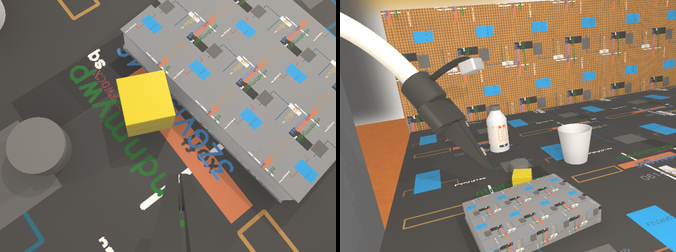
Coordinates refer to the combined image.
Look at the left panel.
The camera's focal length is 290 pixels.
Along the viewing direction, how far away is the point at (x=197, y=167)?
25.7 cm
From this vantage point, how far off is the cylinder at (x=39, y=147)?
22.8 cm
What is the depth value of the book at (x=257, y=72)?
25.0 cm
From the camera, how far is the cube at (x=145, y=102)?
22.7 cm
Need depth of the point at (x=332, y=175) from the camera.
26.5 cm
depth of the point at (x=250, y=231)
24.6 cm
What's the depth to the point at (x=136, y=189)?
24.8 cm
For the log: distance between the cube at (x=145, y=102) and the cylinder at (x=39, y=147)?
9.2 cm
